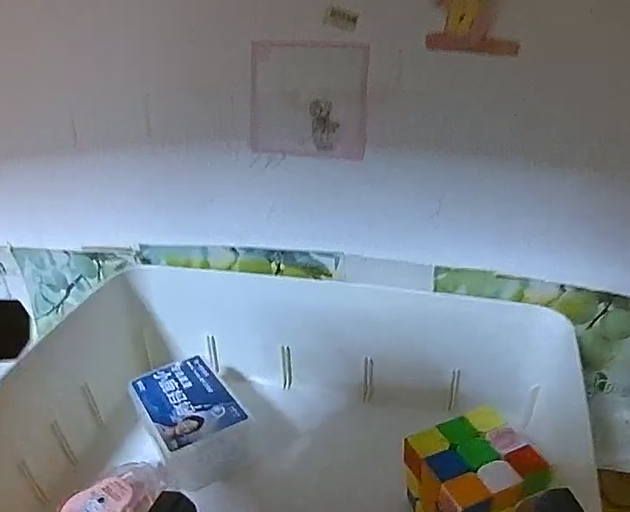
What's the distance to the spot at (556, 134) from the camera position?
about 10.6 inches
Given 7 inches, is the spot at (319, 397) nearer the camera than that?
no
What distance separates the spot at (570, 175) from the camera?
about 10.9 inches
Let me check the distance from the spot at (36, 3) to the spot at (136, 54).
about 4.3 inches
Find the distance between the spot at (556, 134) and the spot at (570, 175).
about 1.0 inches
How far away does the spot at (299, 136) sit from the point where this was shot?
about 12.6 inches
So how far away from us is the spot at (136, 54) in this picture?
about 12.9 inches
